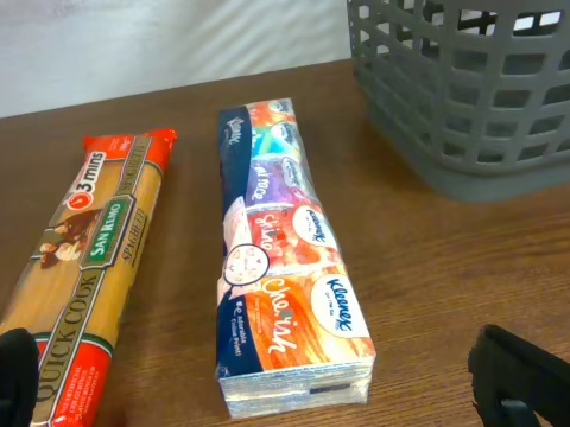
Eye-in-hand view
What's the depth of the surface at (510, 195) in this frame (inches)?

Its depth is about 12.4in.

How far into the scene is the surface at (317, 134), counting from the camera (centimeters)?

Its depth is about 42.4cm.

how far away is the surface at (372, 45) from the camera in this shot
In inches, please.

Maybe 13.5in.

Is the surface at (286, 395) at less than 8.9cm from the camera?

nope

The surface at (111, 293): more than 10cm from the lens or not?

yep

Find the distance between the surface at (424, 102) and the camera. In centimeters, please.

Close to 28.9cm.

